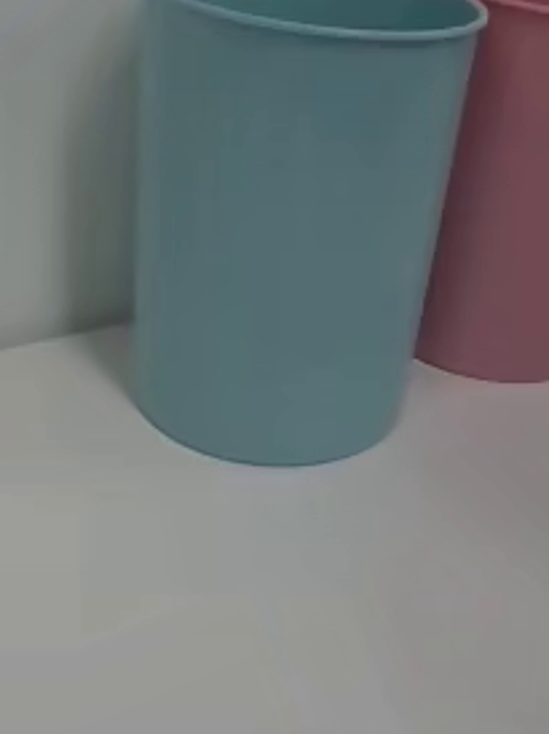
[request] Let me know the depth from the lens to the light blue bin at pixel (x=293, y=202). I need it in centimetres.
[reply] 44.8 cm
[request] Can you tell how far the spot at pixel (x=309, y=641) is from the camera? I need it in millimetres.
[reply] 420 mm
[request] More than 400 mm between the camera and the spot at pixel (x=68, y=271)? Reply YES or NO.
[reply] YES
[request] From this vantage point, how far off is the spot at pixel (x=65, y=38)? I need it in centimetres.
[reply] 53.2 cm
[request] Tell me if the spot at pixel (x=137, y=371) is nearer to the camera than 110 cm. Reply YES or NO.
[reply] YES
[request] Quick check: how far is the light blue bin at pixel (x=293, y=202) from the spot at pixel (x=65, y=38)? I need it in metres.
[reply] 0.171 m
